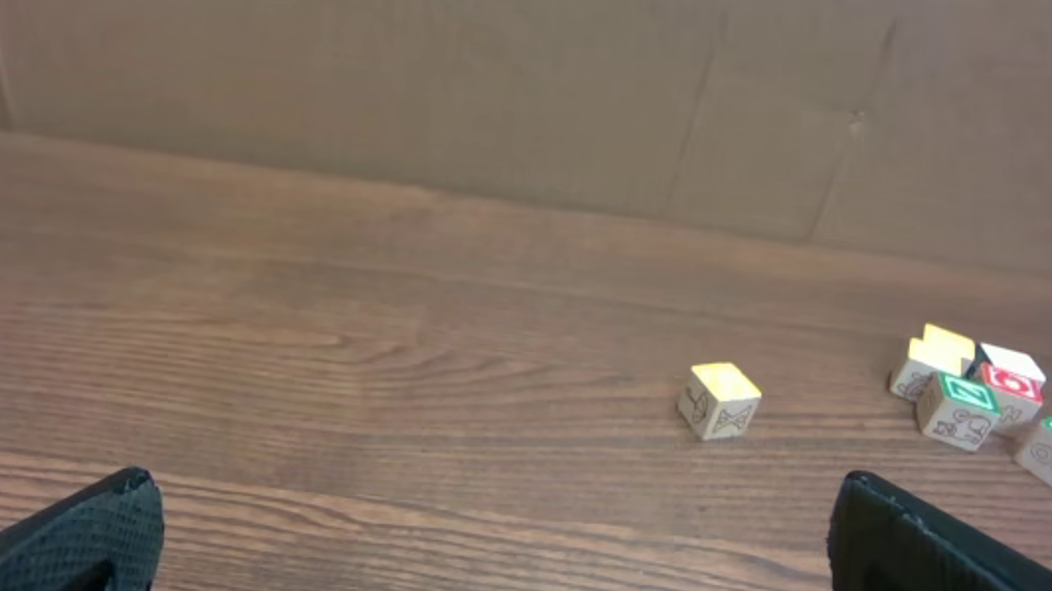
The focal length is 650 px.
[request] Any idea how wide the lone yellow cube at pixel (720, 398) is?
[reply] Around 0.04 m.
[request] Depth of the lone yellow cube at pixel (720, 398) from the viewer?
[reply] Around 0.35 m.
